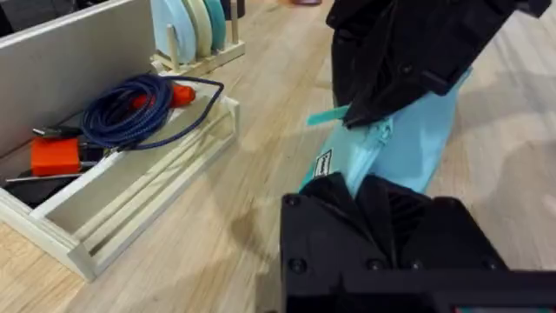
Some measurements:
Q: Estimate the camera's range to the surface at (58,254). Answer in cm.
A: 20.2
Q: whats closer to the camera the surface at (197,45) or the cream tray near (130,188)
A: cream tray near (130,188)
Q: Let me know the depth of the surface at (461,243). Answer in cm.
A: 13.8
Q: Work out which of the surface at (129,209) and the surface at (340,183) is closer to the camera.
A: surface at (340,183)
